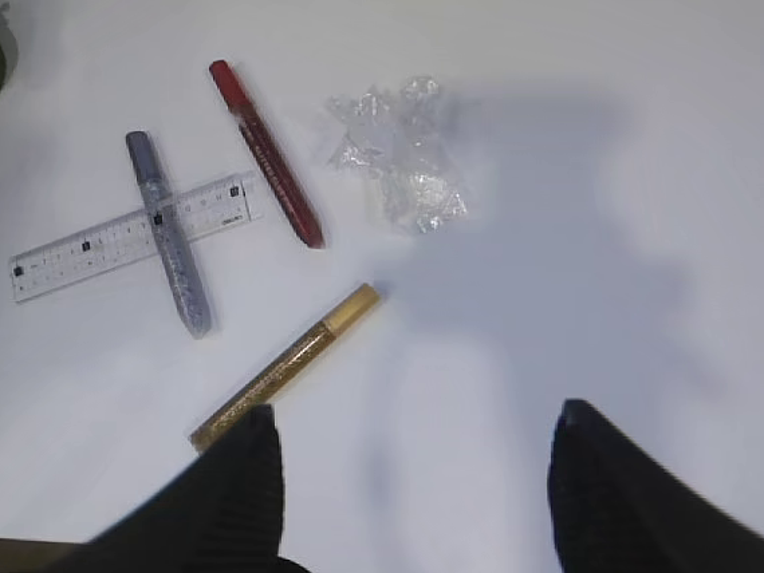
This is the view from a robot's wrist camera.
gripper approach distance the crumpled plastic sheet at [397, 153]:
10.9 inches
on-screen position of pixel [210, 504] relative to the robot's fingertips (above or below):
below
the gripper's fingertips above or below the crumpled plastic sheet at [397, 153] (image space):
below
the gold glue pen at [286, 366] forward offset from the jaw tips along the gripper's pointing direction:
8.3 inches
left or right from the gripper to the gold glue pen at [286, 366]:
left
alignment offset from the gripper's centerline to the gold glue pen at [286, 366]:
left by 2.6 inches; down by 4.6 inches
